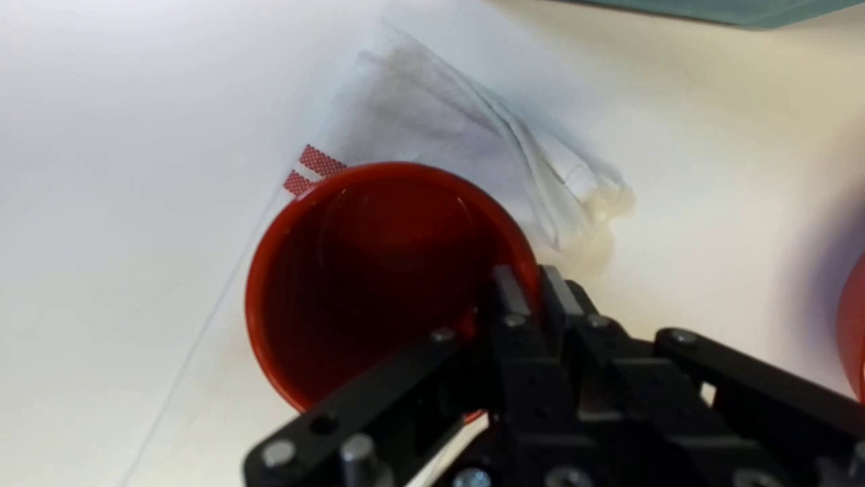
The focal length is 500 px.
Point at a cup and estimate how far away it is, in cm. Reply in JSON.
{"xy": [398, 223], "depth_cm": 21.3}
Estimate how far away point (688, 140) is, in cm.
24.7
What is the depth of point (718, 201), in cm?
25.3
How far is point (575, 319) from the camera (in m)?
0.133
